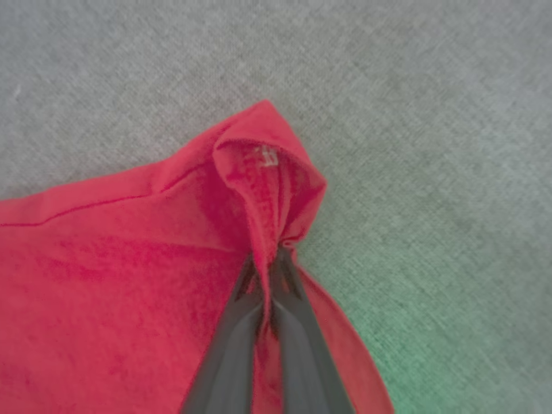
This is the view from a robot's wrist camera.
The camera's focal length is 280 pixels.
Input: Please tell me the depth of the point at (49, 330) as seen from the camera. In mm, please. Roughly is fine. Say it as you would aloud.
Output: one hundred four millimetres
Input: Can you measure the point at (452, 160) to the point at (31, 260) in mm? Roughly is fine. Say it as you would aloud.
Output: one hundred sixty-five millimetres
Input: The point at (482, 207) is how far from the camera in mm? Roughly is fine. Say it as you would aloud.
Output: one hundred nine millimetres
